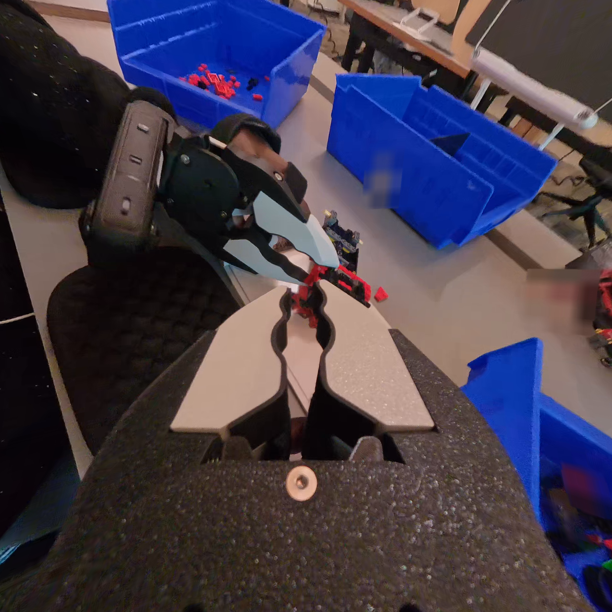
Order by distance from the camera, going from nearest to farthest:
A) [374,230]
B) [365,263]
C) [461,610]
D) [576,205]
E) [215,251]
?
[461,610] < [215,251] < [365,263] < [374,230] < [576,205]

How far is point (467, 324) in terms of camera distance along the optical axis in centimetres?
30.9

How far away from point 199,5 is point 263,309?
2.043 ft

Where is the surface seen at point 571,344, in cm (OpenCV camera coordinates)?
(34.9, 5.0, 33.7)

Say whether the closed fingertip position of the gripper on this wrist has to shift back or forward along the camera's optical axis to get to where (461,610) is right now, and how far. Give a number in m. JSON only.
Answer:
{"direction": "back", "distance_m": 0.107}

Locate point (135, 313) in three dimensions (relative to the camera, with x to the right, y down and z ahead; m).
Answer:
(-0.132, 0.006, 0.199)

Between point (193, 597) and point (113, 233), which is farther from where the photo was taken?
point (113, 233)

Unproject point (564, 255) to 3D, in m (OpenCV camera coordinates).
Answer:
(0.465, -0.090, 0.461)

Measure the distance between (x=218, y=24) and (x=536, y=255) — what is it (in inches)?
28.14

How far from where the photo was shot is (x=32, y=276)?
212 mm

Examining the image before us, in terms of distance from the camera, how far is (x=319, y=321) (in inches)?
4.16

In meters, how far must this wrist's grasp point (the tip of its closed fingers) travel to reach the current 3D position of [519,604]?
0.123

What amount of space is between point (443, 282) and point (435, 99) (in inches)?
14.08

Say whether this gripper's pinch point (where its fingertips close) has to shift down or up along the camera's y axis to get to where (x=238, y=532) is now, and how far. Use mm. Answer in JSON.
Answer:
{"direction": "down", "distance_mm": 48}

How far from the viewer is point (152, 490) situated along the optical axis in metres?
0.052

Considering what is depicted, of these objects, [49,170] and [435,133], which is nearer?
[49,170]

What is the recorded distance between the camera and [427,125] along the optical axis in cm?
47.7

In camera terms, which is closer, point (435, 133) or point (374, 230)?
point (374, 230)

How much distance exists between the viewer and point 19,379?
0.624 feet

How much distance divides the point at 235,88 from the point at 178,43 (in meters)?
0.099

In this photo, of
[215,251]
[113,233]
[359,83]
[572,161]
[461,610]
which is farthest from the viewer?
[572,161]

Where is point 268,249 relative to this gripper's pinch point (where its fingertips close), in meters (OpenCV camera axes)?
(-0.033, -0.042, 0.091)

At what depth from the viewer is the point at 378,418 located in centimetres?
6.5

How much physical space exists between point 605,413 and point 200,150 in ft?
1.568

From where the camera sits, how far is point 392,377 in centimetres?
7.6

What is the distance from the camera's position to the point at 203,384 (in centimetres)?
7.4

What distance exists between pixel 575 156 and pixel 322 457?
16.378 ft
